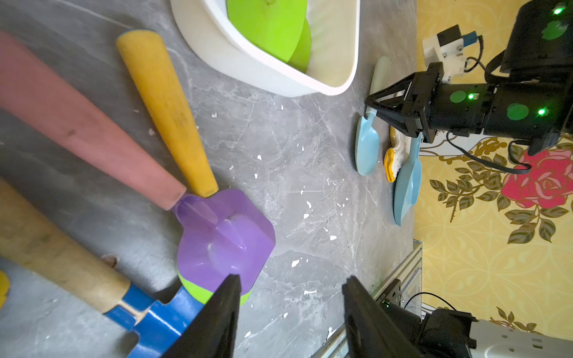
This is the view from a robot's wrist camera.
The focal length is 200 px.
<question>Does the pink handle at (x=102, y=140) have to move left or right to be centred horizontally in the picture?</question>
<answer>right</answer>
<question>Should the gripper move to the right or to the left in order to pull away from the yellow handle at (x=140, y=45)?</question>
<answer>right</answer>
<question>up or down in the image to move the gripper away from the yellow handle at (x=140, y=45)?</question>
<answer>down</answer>
